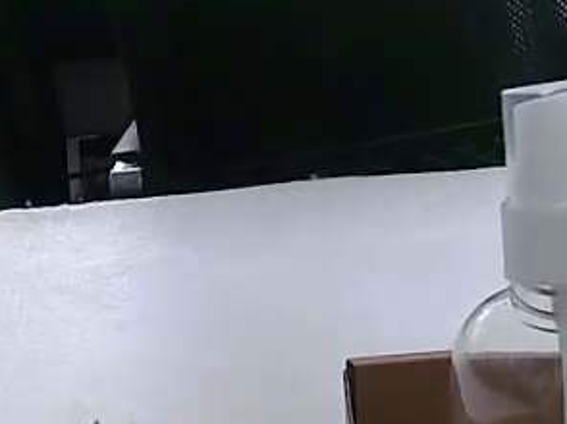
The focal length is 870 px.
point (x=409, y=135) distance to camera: 67.4 centimetres
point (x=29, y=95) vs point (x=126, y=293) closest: point (x=126, y=293)
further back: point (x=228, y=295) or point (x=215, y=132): point (x=215, y=132)
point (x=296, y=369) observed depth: 37.4 centimetres
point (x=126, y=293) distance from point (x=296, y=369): 10.0 centimetres
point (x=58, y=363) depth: 37.9 centimetres
